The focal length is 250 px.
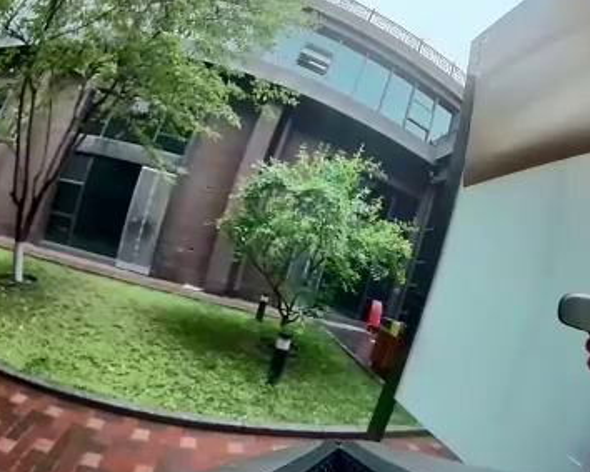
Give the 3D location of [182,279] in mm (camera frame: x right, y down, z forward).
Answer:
(-2827, 979, 6064)

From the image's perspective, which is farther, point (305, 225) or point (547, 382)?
point (305, 225)

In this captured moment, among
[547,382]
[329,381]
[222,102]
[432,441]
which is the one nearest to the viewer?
[547,382]

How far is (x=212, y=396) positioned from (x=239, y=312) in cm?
306.8

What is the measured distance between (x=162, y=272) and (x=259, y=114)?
468.7cm

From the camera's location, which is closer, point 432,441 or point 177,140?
point 432,441

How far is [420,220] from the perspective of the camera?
23.609ft

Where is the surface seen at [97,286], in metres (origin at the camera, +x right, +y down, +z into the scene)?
(-3.344, 0.642, 3.706)

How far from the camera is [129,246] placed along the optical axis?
5.96 m

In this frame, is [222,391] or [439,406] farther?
[222,391]

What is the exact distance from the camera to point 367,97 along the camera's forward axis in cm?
754.3

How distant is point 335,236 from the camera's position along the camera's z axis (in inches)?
113.55

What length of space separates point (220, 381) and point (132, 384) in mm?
739

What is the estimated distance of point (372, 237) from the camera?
308.4 cm

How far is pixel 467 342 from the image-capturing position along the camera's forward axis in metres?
0.52

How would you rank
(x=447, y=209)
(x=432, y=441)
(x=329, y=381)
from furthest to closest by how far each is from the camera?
(x=329, y=381) → (x=432, y=441) → (x=447, y=209)

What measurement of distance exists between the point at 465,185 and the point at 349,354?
3.69 m

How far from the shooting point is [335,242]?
9.446ft

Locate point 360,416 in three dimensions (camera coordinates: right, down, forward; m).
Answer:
(0.565, 1.583, 1.783)

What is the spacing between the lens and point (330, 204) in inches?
107.26

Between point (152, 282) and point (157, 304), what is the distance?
1.84 m

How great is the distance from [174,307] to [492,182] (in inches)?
168.89

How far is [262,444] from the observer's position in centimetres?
124.5
